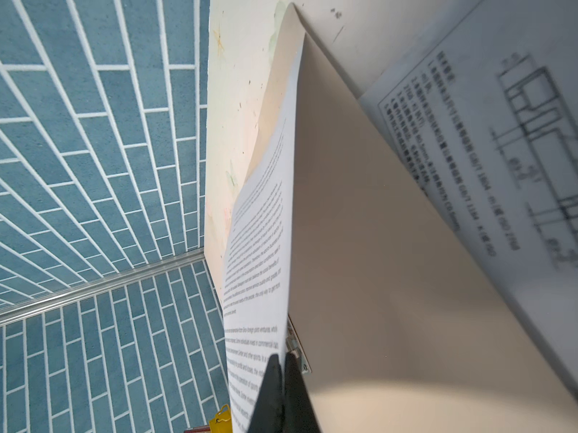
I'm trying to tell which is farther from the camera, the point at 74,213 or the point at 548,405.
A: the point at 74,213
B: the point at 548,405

A

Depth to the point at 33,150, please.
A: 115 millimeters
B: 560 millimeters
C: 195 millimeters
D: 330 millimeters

D

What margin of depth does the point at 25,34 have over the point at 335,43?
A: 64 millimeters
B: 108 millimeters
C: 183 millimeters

B

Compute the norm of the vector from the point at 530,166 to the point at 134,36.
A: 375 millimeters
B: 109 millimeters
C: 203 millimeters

A

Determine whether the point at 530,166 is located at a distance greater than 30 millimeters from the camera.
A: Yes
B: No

A

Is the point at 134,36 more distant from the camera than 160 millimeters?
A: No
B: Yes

B

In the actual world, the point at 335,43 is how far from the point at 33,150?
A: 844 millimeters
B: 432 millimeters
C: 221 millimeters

B

